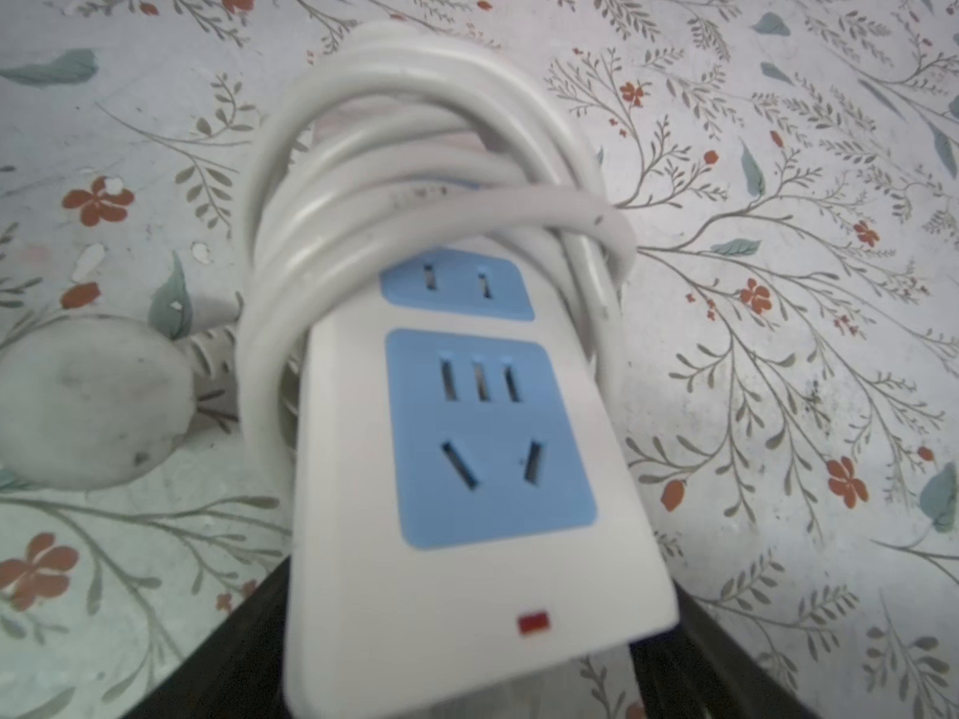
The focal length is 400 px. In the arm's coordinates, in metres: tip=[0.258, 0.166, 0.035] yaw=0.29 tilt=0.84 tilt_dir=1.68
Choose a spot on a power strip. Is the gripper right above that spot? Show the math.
Power strip: pixel (472, 450)
Where the gripper would land: (454, 567)
Offset right in the image: about -0.008 m, ignoring height (the point only appears right of the landing spot because of the viewpoint)
Offset up in the image: about 0.023 m
Image right, in the arm's axes = (cos(yaw), sin(yaw)) = (cos(0.29), sin(0.29)) = (0.958, 0.286)
Image up, in the arm's axes = (-sin(yaw), cos(yaw)) = (-0.286, 0.958)
Move = offset right * image right + offset up * image up = -0.008 * (0.958, 0.286) + 0.023 * (-0.286, 0.958) = (-0.014, 0.020) m
New position = tip + move = (0.258, 0.166) + (-0.014, 0.020) = (0.244, 0.186) m
Distance to move = sqrt((-0.014)^2 + 0.020^2) = 0.024 m
Lined up (within 0.02 m)? 0.024 >= 0.02, so no
